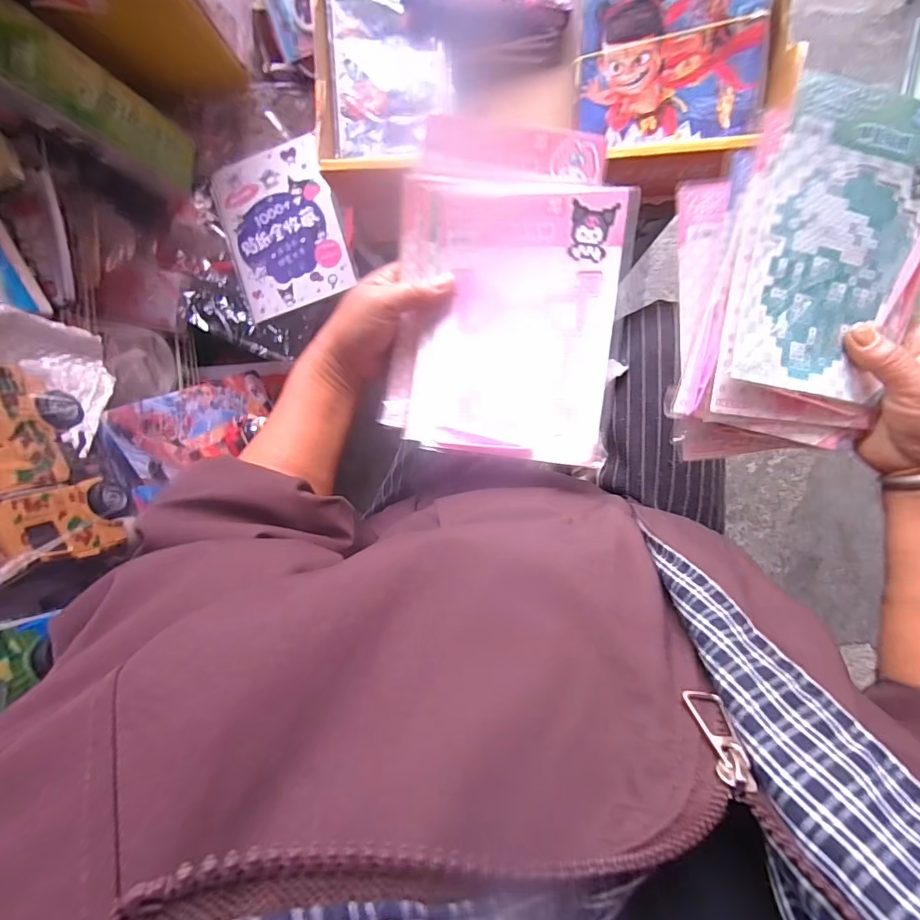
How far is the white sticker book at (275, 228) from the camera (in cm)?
58.7
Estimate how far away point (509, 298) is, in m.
0.315
